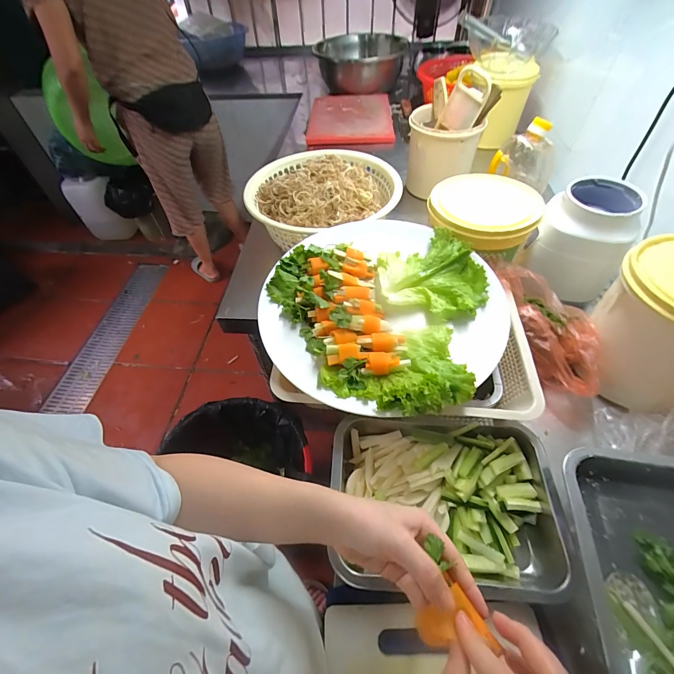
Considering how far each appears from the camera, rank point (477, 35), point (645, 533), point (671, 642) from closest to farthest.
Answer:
point (671, 642) → point (645, 533) → point (477, 35)

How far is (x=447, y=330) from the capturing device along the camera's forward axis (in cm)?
47.4

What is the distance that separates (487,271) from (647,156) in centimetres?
48.0

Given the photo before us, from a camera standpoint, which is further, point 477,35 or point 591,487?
point 477,35

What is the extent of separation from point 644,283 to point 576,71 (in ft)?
3.395

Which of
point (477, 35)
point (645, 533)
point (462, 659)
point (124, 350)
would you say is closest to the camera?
point (462, 659)

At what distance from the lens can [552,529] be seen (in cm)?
40.6

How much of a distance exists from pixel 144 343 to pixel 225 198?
0.860 m

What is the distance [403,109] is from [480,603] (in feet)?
5.236

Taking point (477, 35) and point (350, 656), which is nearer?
point (350, 656)

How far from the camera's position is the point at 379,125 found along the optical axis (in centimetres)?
124.6

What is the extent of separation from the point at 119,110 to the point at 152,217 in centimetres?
75.8

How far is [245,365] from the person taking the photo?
5.215 feet

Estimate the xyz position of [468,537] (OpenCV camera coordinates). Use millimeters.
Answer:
(154, 235, 399)

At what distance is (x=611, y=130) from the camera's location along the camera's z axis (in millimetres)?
979

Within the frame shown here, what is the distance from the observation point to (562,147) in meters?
0.954

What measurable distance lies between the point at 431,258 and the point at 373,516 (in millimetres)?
376

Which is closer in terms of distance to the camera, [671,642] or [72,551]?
[72,551]

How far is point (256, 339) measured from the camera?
2.643 ft

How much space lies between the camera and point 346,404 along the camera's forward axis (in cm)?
41.1

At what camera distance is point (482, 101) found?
0.759 metres

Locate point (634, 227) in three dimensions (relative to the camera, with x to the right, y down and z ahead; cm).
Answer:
(48.6, -17.9, 55.8)

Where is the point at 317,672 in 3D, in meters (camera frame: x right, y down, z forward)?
(-0.018, 0.297, 0.300)
